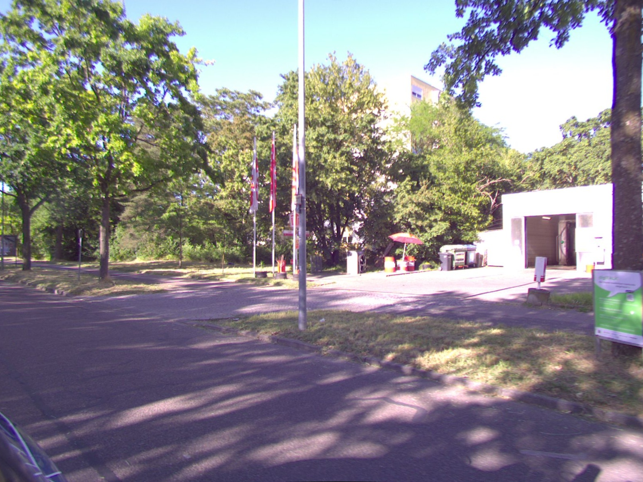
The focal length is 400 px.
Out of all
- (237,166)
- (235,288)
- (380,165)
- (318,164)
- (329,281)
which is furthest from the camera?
(237,166)

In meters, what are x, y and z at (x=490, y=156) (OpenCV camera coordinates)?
(11.01, -5.38, 25.62)

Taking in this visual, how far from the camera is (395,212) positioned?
981 inches

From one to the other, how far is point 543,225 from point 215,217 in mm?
29015

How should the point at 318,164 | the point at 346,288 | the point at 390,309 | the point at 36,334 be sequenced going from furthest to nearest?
1. the point at 318,164
2. the point at 346,288
3. the point at 390,309
4. the point at 36,334

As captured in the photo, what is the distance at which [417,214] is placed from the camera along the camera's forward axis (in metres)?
24.7

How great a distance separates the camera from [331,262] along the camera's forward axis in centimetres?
2753

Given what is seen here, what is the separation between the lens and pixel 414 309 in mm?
10661

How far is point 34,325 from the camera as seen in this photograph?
31.4 ft

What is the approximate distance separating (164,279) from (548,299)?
2089 cm

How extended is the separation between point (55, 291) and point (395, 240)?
16.7m

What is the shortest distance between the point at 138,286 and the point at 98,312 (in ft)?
24.3

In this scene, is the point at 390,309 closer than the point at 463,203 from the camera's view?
Yes

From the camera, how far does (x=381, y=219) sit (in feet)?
83.8

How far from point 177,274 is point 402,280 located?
16.7 metres

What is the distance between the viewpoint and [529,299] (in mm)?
10858

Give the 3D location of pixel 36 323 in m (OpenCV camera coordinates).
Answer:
(-6.72, 1.91, 9.78)

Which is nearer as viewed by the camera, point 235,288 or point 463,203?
point 235,288

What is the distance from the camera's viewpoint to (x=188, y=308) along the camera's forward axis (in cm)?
1242

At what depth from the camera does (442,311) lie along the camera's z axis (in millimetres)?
10010

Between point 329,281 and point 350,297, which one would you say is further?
point 329,281

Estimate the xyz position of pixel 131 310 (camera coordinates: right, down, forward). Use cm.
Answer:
(-596, 212, 1288)

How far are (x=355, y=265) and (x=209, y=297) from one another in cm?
914
